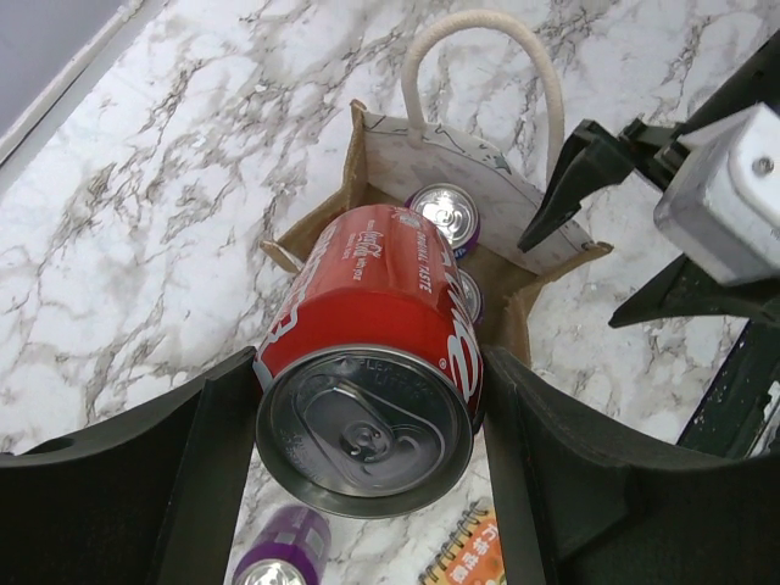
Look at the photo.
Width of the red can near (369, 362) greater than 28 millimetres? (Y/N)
Y
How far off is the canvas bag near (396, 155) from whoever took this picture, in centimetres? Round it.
about 40 centimetres
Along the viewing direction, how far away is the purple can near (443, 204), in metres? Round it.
about 0.38 metres
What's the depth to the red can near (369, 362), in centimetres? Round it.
about 11 centimetres
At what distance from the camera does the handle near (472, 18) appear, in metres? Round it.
about 0.26 metres
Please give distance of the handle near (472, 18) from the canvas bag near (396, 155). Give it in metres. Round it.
about 0.15 metres
